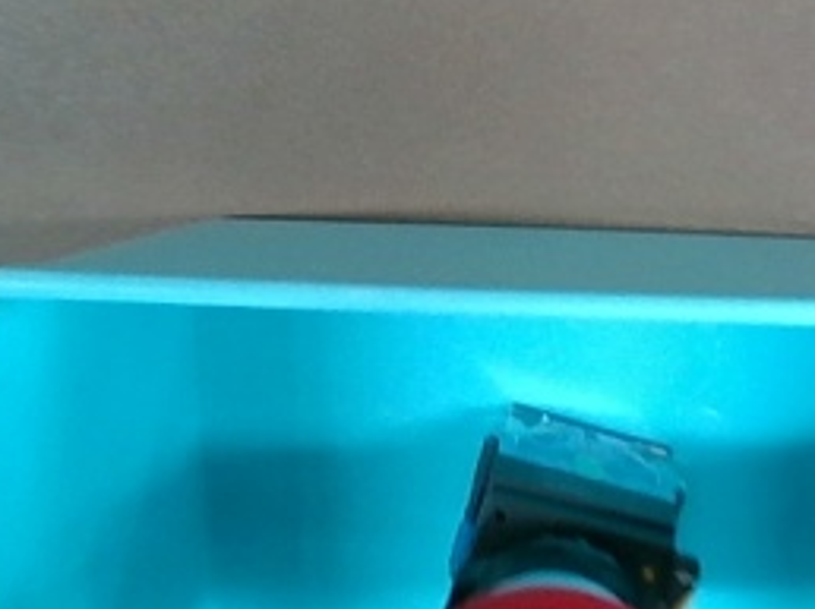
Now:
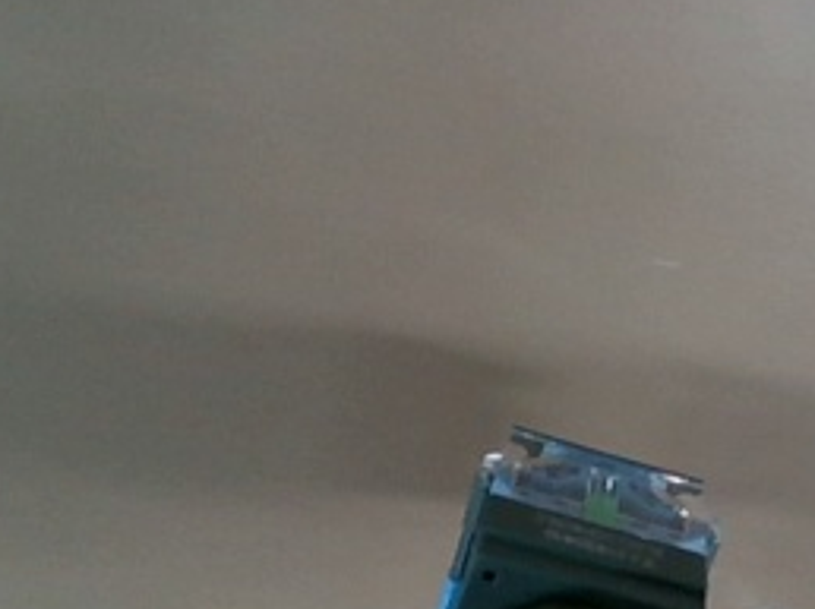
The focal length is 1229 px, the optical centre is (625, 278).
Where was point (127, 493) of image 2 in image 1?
out of view
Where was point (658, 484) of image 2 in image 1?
moved
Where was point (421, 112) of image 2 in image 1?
out of view
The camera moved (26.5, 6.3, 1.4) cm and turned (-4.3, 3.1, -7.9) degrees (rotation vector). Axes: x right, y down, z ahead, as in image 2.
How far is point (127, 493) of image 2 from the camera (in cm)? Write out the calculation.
Match in image 1: out of view, so can't triangulate
Depth by eye ≈ 25.5 cm
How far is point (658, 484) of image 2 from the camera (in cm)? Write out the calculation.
Match in image 1: it moved, so can't triangulate
Depth by eye ≈ 19.1 cm
